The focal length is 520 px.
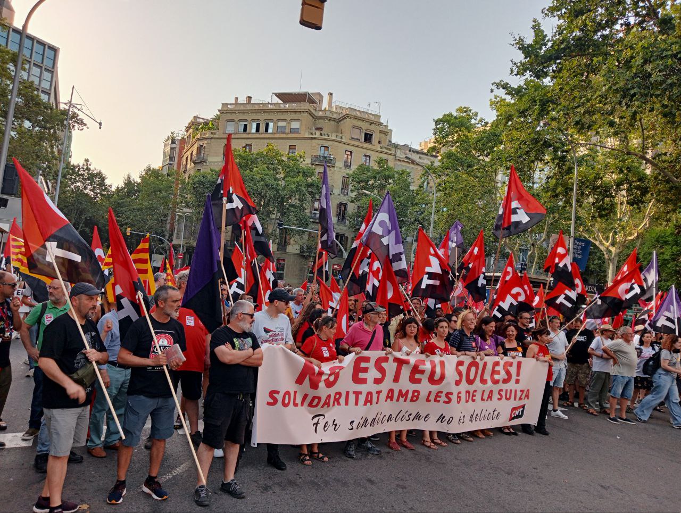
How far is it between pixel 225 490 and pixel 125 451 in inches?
37.3

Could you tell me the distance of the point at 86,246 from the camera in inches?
184

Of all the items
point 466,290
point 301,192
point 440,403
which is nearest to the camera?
point 440,403

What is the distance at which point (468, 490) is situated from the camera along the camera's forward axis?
524cm

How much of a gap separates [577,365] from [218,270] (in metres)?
7.94

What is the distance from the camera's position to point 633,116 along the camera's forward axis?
13.6 metres

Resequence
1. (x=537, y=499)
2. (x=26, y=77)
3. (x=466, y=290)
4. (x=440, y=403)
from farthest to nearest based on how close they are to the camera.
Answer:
(x=26, y=77) > (x=466, y=290) > (x=440, y=403) > (x=537, y=499)

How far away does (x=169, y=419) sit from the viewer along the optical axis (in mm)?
4504

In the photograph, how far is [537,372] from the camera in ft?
25.9

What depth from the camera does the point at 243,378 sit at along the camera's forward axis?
4.57m

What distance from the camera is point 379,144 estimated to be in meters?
58.9

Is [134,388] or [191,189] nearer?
[134,388]

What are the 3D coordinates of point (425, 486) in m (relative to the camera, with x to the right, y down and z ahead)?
(0.86, 2.32, 5.23)

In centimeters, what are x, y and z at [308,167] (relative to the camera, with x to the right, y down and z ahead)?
(-294, -822, 4800)

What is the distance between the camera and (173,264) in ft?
51.0

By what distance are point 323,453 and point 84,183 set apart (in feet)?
183

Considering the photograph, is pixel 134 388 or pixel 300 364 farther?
pixel 300 364

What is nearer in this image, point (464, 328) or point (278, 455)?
point (278, 455)

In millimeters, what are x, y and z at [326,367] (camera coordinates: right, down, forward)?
(-158, 1247, 5816)

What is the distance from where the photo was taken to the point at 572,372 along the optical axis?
1025 centimetres

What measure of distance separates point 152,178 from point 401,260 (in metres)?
56.2

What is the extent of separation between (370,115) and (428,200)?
19.8 m

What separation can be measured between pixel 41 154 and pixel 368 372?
2527 centimetres
